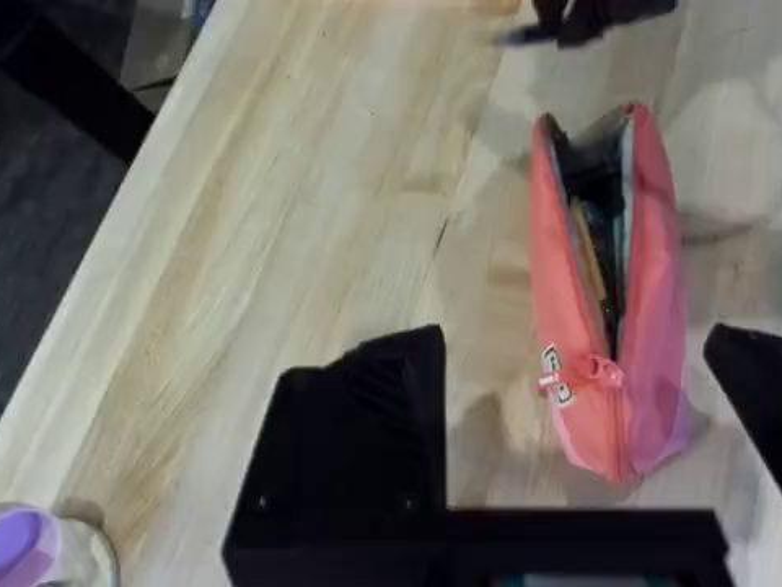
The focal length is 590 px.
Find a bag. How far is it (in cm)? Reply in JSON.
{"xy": [641, 279], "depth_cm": 33.1}
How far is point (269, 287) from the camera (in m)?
0.480
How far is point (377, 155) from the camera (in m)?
0.500
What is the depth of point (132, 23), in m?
1.861
